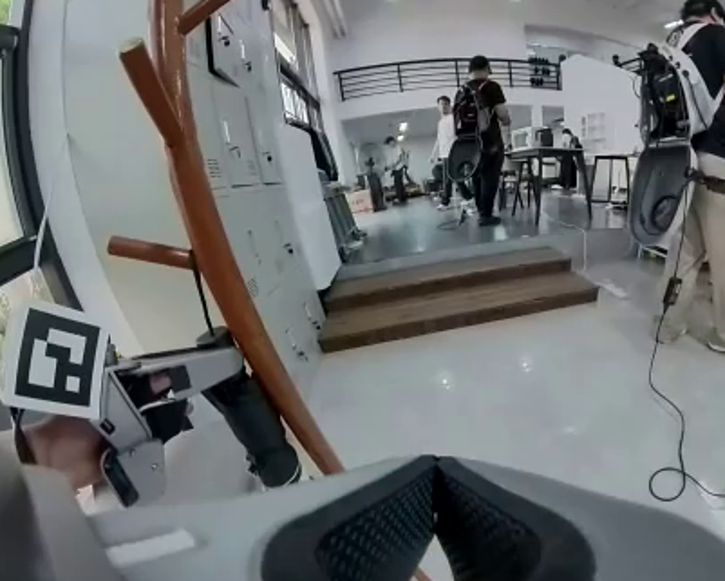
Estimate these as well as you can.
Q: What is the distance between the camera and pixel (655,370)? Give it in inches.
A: about 28.5 in
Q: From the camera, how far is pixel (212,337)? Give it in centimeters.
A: about 27.2 cm
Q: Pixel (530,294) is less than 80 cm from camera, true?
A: no
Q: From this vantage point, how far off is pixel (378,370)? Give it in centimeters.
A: about 134.8 cm
